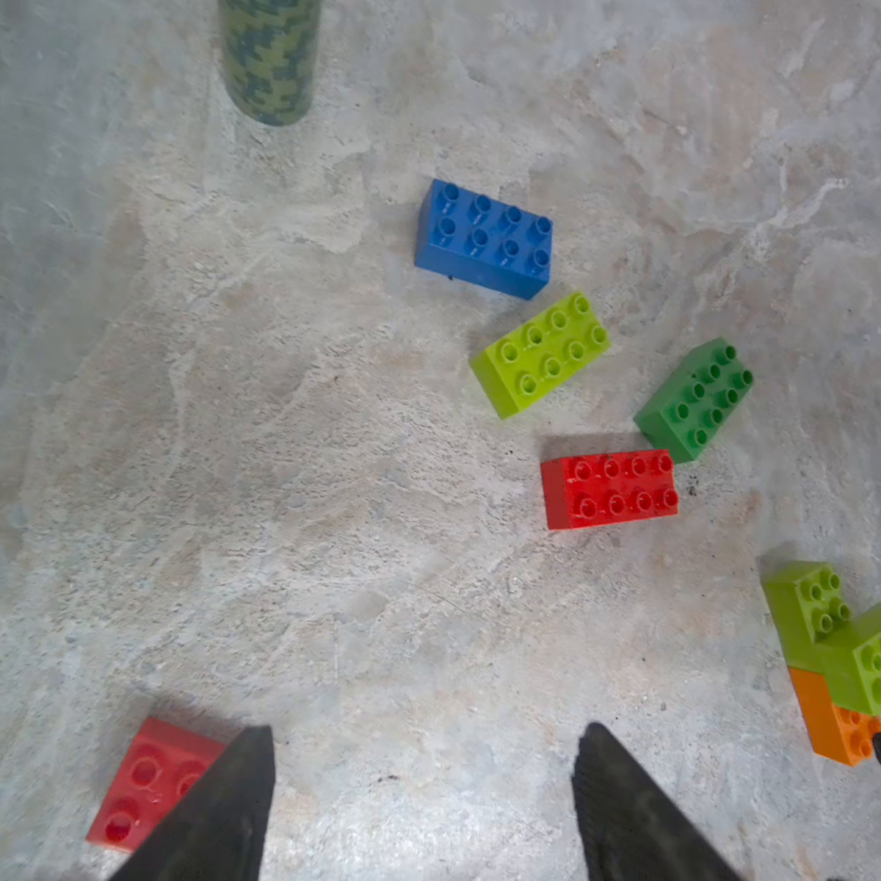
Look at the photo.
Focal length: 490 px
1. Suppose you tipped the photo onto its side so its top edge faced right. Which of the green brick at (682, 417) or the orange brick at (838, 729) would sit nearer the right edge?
the green brick
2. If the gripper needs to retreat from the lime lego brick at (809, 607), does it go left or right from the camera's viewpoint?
left
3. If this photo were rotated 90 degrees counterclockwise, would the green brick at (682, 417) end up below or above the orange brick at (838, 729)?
below
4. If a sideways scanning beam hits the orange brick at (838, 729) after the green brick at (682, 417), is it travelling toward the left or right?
right
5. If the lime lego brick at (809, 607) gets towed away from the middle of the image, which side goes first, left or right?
right
